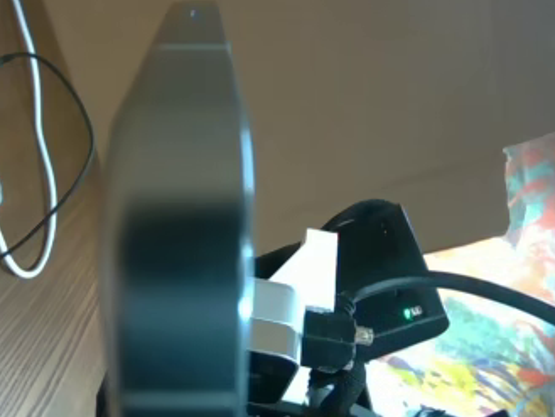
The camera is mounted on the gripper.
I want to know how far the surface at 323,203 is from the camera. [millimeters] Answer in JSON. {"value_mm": 971}
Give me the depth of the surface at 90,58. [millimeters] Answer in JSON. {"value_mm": 853}
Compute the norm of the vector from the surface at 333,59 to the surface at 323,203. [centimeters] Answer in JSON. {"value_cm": 23.9}
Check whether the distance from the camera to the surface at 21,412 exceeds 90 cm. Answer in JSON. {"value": false}
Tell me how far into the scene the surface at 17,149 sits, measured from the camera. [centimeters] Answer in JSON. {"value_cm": 63.7}
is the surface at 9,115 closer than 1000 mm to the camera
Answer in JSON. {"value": true}
